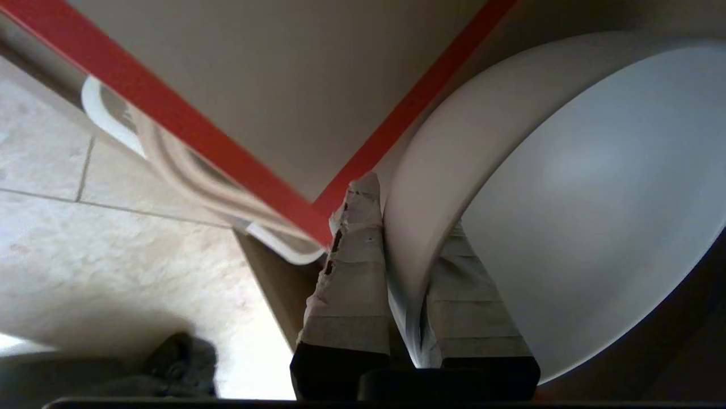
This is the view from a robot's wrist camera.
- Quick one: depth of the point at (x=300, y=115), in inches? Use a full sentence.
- The point at (x=300, y=115) sits 4.6 in from the camera.
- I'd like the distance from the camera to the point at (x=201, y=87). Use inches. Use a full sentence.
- The camera is separated from the point at (x=201, y=87) by 4.0 in.
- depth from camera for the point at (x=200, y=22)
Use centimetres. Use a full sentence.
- Along the camera's viewing axis, the point at (x=200, y=22) is 9.5 cm out.
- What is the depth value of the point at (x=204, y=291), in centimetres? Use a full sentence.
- The distance from the camera to the point at (x=204, y=291) is 66.2 cm.
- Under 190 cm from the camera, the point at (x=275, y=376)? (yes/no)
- Yes.
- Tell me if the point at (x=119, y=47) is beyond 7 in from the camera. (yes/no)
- No.
